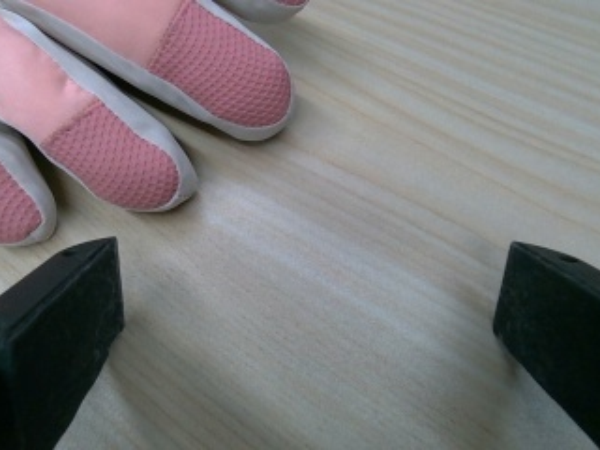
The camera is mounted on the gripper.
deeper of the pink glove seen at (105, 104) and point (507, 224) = point (507, 224)
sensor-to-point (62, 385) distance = 6.1 centimetres
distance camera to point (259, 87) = 10.4 centimetres
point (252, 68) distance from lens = 10.2 centimetres
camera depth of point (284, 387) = 9.3 centimetres
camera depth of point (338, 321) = 10.1 centimetres
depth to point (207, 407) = 9.0 centimetres
